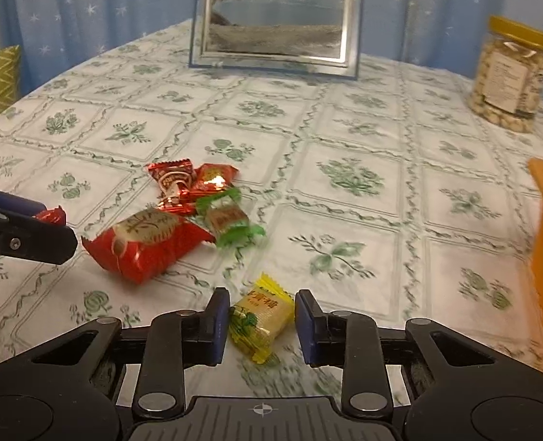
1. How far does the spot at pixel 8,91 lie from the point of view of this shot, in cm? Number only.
68.1
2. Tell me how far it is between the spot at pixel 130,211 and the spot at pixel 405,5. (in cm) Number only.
59.7
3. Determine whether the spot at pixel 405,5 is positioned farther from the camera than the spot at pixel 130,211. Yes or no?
Yes
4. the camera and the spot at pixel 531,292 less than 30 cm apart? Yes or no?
Yes
